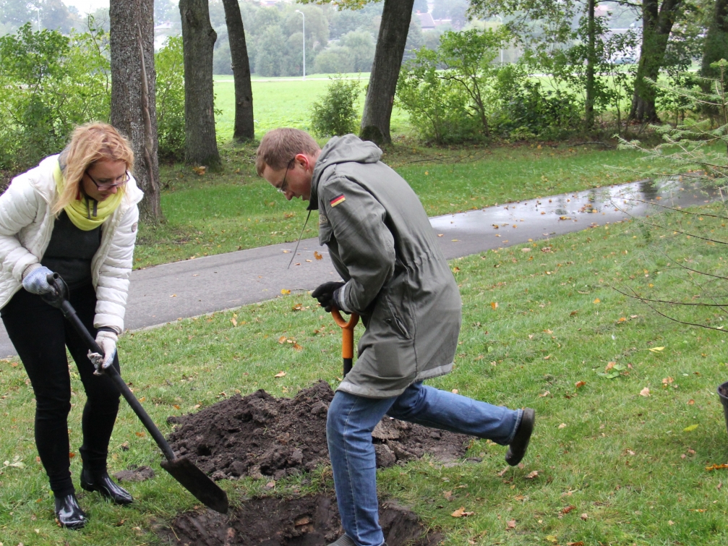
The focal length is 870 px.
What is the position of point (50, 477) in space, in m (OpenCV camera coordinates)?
(-1.57, 1.02, 4.31)

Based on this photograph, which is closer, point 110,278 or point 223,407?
point 110,278

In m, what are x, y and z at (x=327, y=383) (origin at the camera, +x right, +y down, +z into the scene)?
(-0.25, 0.76, 5.91)

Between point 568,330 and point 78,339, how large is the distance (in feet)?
13.4

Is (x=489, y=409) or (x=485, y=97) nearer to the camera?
(x=489, y=409)

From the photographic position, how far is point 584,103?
24.5 m

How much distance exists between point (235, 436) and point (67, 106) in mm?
15791

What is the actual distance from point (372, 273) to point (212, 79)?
16.8m

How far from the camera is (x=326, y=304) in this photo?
4.02m

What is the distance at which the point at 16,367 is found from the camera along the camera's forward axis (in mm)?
7189

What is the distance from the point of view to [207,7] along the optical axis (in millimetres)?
19289

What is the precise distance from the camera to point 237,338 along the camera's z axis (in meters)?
7.70

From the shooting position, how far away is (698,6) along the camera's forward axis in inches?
1011

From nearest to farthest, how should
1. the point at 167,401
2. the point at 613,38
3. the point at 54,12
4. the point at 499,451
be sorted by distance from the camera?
the point at 499,451, the point at 167,401, the point at 613,38, the point at 54,12

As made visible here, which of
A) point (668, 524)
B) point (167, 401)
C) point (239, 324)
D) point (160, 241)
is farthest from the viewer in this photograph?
point (160, 241)

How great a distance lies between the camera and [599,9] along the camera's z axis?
2413 centimetres

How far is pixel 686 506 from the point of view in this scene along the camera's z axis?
4040mm

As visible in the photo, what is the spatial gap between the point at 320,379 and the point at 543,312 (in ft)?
8.07

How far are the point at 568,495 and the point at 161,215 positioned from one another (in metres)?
10.1

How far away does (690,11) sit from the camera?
76.2 ft

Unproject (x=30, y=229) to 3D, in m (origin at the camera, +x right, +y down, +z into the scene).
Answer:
(-1.56, -0.20, 4.05)

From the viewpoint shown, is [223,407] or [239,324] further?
[239,324]

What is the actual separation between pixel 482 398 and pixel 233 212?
10.2 m
